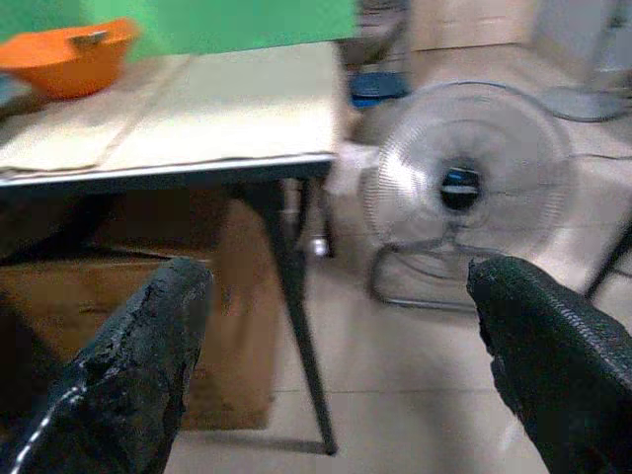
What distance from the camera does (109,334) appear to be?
0.216ft

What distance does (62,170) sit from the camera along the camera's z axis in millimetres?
366

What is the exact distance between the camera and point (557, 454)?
7.2 cm

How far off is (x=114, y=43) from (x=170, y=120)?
7.16 inches

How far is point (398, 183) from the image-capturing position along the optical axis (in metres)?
0.932

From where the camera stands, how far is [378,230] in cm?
99.3

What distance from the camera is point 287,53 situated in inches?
21.80

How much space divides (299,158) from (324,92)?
5.50 inches

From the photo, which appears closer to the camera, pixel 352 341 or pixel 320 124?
pixel 320 124

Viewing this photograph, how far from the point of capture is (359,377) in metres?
0.912

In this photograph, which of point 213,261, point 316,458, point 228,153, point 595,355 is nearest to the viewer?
point 595,355

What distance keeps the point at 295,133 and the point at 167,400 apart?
1.067 ft

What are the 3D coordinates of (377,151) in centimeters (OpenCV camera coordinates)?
(14.0, -18.4, 91.2)

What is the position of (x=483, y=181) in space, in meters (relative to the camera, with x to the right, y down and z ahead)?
(0.364, -0.112, 0.870)

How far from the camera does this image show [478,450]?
79.6 cm

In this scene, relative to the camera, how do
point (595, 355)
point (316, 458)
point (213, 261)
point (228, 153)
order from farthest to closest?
point (316, 458)
point (213, 261)
point (228, 153)
point (595, 355)

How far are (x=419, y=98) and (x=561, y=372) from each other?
2.884ft

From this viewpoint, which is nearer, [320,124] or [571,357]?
[571,357]

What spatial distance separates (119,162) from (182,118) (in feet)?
0.310

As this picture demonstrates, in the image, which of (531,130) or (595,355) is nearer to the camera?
(595,355)

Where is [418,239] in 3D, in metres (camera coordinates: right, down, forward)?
(0.254, 0.017, 0.997)

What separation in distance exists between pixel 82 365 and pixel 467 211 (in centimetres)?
89.1

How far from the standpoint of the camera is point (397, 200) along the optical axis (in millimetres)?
945
